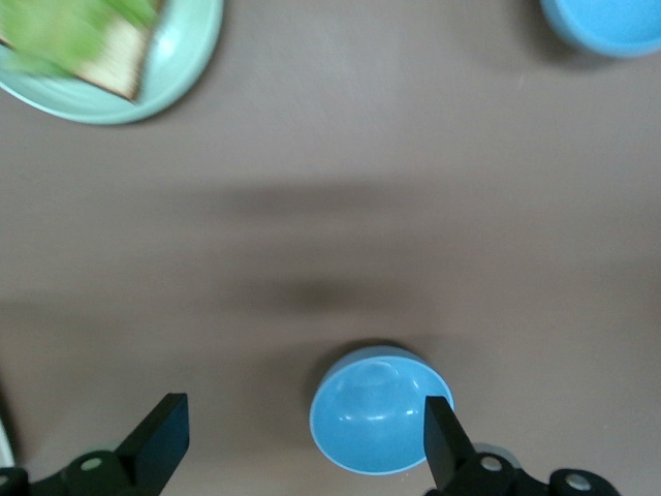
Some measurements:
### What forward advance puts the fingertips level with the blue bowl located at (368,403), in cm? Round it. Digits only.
24

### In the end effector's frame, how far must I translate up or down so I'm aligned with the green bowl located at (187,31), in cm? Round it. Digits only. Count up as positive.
+22

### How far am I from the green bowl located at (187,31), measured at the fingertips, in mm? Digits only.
292

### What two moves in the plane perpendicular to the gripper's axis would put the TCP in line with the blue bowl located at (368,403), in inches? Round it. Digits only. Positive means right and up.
+2, -5

